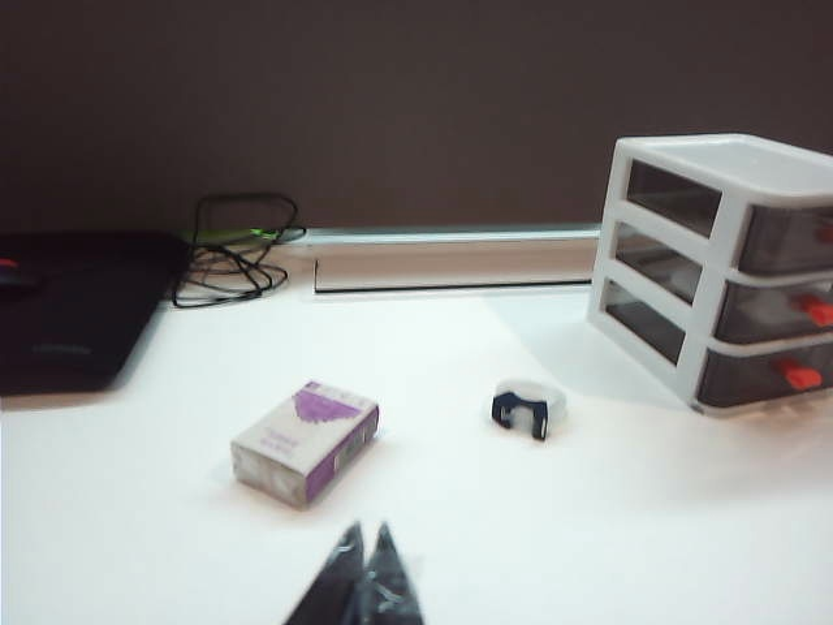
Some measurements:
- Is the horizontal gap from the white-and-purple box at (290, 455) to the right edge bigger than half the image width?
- yes
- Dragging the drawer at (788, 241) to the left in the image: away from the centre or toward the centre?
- toward the centre
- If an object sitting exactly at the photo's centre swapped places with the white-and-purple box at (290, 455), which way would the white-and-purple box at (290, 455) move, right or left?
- right
